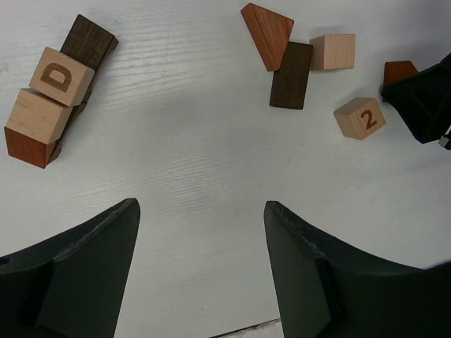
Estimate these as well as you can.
Determine the physical width of the dark brown block. (Unit: cm) Leave out the unit.
Answer:
3.2
If you measured the dark brown block with a tape, what would you get along its longest side (cm)? Leave out the unit.
Answer:
5.8
Tell me which of the tower and the numbered cube sits nearer to the lens.
Answer:
tower
What depth would a depth sensor at the camera report for the red-brown wedge (cm)? Leave out the unit.
Answer:
25.4
Range to the dark brown block (cm)? Leave out the unit.
Answer:
28.1
